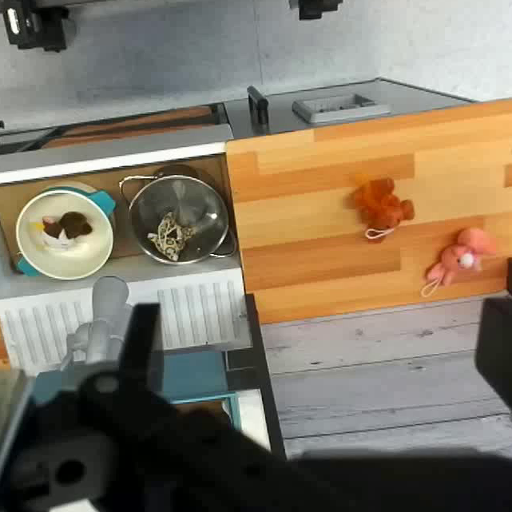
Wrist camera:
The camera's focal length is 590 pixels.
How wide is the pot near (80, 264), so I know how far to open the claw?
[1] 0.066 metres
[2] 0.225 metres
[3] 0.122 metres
[3] 0.122 metres
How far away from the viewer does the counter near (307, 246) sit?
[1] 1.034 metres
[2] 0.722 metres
[2] 0.722 metres
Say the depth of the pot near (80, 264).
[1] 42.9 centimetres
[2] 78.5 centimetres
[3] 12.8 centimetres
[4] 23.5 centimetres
[2] 78.5 centimetres
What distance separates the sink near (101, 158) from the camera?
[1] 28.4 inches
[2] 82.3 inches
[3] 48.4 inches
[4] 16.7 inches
[1] 28.4 inches
